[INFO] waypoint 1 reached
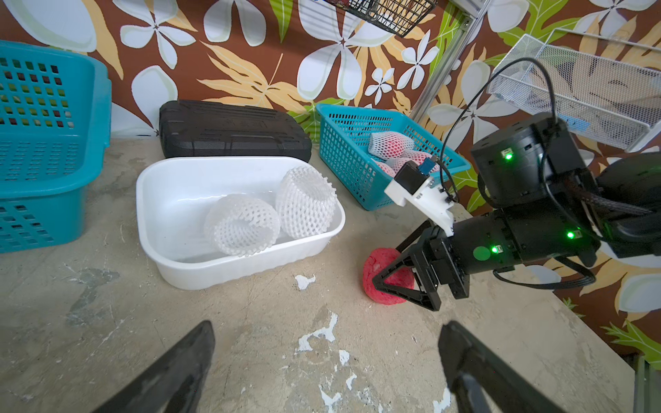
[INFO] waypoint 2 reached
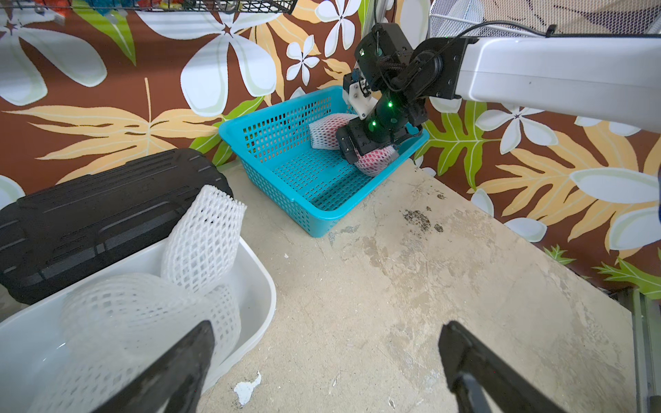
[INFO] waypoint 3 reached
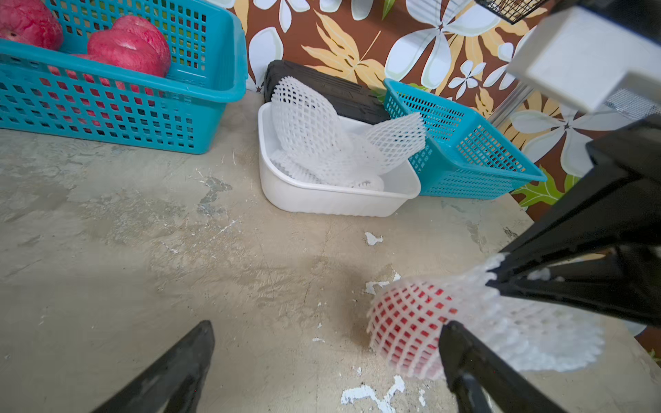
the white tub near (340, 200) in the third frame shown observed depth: 30 cm
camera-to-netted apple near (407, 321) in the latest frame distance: 17 cm
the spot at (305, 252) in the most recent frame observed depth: 28 cm
